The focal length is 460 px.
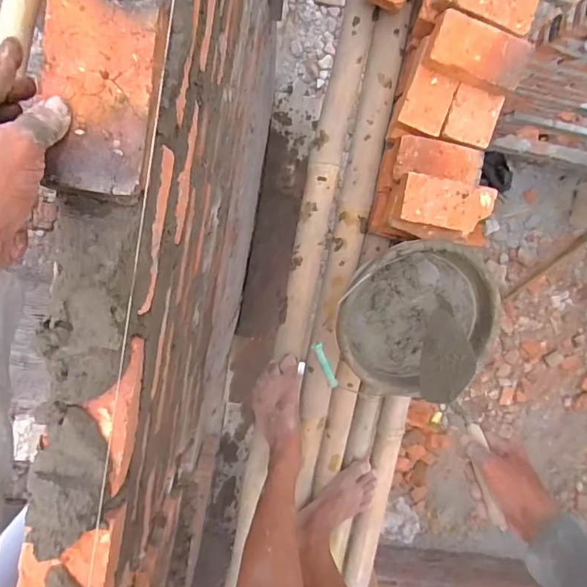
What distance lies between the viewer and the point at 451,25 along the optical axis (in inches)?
29.78

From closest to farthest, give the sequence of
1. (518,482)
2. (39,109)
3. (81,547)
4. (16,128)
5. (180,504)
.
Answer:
(16,128)
(39,109)
(81,547)
(518,482)
(180,504)

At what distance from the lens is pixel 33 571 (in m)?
0.46

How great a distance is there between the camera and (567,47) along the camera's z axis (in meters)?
1.63

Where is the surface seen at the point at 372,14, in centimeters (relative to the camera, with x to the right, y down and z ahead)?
(15.7, -55.0, 91.1)

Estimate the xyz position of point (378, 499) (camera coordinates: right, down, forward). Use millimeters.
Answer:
(202, 486, 1095)

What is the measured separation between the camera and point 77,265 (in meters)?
0.38

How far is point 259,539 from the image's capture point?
738 millimetres

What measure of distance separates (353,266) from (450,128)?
326mm

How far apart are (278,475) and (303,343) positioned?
267 mm

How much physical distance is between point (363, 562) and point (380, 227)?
0.79 meters

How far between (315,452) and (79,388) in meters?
0.71

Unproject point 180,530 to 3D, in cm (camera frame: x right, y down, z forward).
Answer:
(-27.5, 58.1, 114.8)

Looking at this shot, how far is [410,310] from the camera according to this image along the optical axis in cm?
88.0

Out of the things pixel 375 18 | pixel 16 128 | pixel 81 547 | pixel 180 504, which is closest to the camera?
pixel 16 128

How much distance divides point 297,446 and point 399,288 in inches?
14.78

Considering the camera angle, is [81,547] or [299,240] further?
[299,240]

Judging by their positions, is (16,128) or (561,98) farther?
(561,98)

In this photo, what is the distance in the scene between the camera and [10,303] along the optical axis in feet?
0.97

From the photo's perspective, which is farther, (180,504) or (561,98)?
(561,98)

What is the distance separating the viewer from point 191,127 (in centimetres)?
50.0

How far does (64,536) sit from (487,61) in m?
0.89

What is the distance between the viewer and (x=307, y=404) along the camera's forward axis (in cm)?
102.9
